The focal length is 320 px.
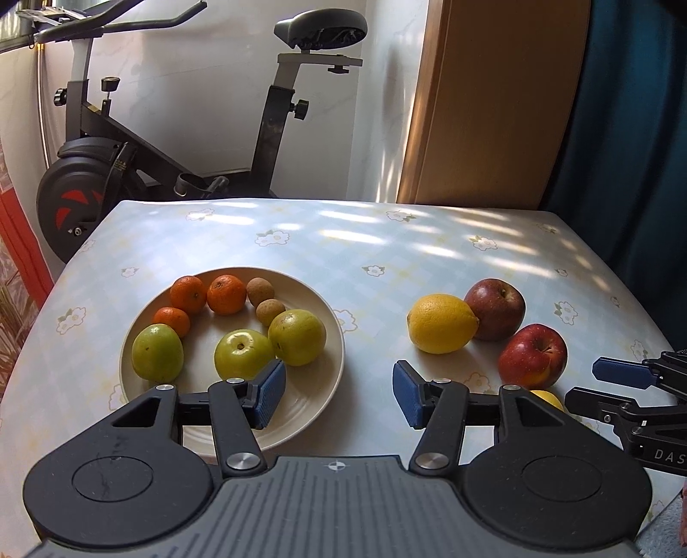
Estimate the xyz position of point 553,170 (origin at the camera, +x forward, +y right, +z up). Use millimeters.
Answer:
(546, 465, 259)

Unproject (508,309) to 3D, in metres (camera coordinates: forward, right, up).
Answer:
(0.273, 0.160, -0.019)

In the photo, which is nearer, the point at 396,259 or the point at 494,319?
the point at 494,319

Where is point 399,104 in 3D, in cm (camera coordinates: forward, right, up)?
(58.4, 12.4, 38.8)

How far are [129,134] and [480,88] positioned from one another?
833 mm

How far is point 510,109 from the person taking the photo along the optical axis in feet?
1.453

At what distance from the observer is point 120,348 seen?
260 millimetres

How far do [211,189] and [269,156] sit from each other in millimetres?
212

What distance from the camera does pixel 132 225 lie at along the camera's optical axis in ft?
1.373

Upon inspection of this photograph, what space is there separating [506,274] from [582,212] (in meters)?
0.370

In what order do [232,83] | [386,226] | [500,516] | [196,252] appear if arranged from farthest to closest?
[232,83], [386,226], [196,252], [500,516]

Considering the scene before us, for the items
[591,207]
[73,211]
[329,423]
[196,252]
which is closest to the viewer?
[329,423]

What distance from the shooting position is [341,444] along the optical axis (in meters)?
0.224

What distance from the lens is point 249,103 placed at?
0.905 meters

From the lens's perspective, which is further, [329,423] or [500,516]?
[329,423]

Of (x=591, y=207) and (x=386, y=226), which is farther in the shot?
(x=591, y=207)

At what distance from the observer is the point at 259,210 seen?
1.524 ft

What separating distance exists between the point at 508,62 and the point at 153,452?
61.9 cm

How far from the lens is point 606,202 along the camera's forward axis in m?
0.473

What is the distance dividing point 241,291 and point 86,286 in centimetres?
23.2

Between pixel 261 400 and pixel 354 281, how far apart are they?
270 millimetres

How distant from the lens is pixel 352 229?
1.453ft

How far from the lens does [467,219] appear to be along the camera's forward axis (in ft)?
1.646
